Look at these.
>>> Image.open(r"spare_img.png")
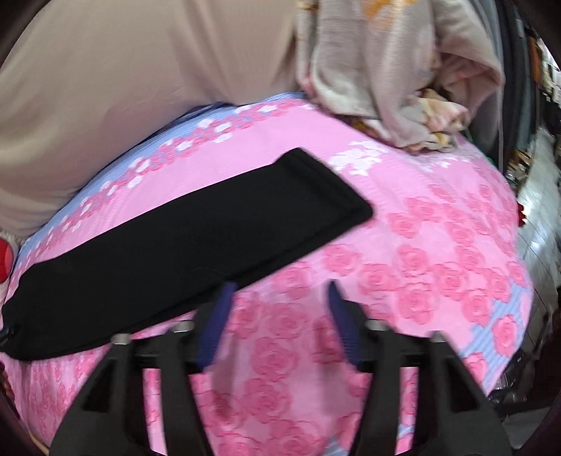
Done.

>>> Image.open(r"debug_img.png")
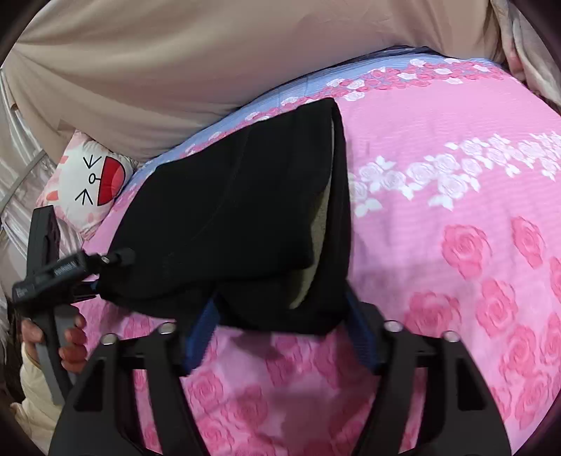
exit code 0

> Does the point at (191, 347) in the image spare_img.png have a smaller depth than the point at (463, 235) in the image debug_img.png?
Yes.
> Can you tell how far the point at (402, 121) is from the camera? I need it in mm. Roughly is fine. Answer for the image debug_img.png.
187
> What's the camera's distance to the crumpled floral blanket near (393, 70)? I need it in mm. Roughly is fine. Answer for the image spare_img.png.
228
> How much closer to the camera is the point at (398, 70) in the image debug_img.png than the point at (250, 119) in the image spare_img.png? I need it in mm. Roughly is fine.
126
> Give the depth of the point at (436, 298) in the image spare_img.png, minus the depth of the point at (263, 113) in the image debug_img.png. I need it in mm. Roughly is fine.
-273
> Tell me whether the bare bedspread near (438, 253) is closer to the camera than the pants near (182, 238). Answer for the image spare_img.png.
Yes.
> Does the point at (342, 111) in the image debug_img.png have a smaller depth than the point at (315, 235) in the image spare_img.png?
No.
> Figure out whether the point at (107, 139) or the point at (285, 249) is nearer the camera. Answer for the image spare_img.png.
point at (285, 249)
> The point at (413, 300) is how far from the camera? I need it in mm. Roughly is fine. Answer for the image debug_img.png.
93
